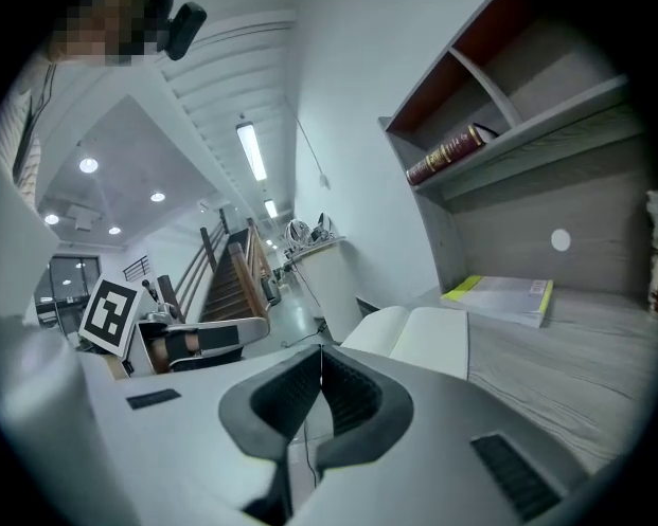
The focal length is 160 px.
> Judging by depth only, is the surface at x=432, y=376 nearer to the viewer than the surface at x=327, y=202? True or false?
true
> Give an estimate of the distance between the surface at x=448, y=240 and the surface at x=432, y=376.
50.9 centimetres
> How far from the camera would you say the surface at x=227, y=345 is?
12.4 centimetres
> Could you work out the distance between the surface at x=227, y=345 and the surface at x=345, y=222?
129.6 centimetres
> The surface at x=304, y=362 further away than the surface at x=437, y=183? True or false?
false
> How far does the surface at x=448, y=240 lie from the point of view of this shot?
43.5 centimetres
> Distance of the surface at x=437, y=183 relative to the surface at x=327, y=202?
126.2 centimetres
